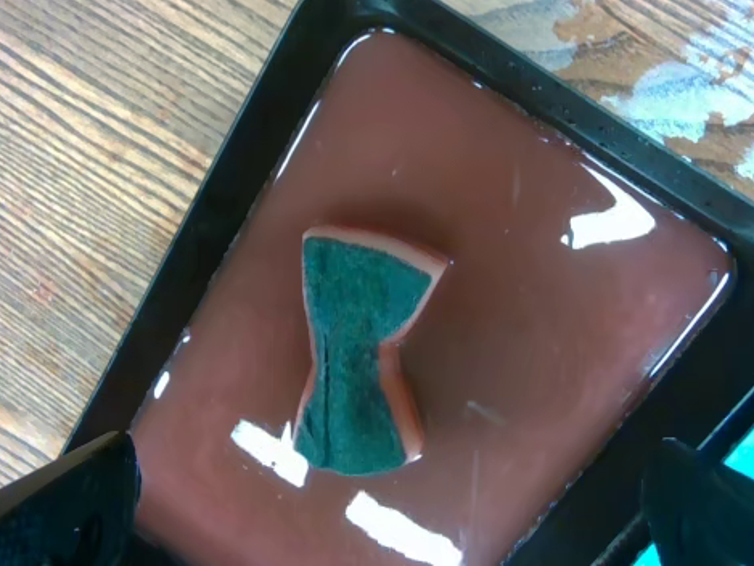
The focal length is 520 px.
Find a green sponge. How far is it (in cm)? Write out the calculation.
Location: (370, 275)
Edges: (344, 473), (377, 234)
Apparent size = √((377 − 344)² + (473 − 234)²) = 241 px
Actual size ≈ 9.4 cm
Depth = focal length × actual size ÷ apparent size = 520 × 9.4 ÷ 241 = 20.3 cm
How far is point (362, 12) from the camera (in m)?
0.185
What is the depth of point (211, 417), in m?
0.240
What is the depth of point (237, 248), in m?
0.224
